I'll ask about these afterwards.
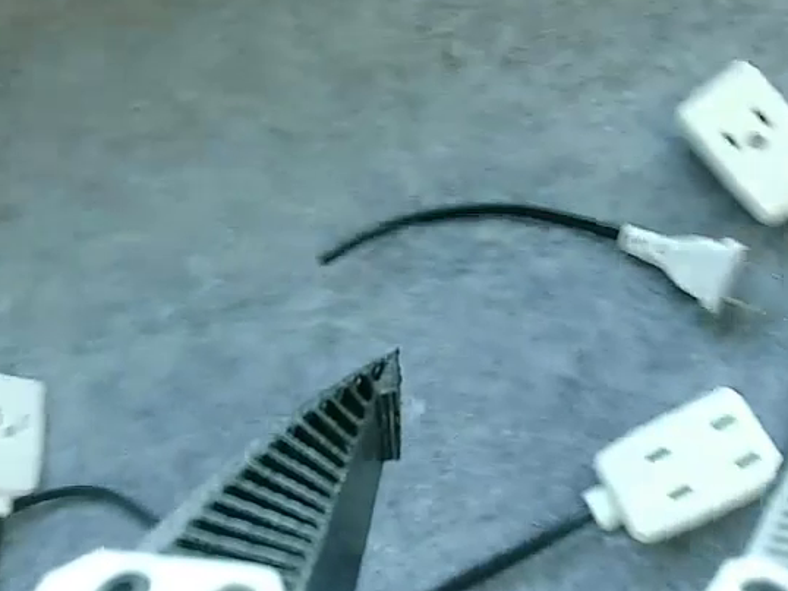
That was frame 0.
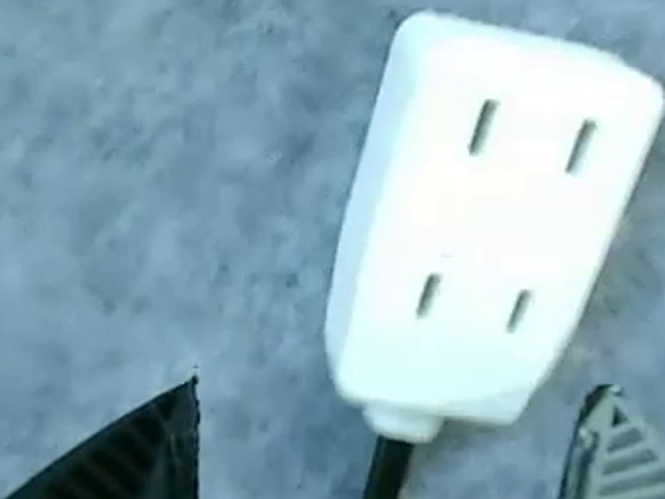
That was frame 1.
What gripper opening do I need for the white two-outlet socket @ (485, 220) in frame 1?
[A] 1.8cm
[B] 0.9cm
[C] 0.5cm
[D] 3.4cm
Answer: D
